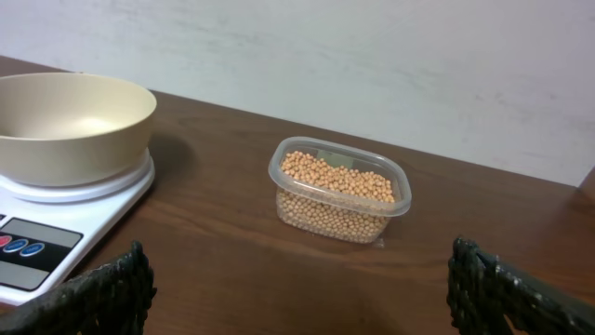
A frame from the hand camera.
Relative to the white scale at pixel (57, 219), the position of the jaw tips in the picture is lower.
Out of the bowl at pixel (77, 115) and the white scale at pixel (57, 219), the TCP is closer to the white scale.
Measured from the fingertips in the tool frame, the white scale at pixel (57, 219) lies 0.218 m left, 0.087 m down and 0.155 m forward.
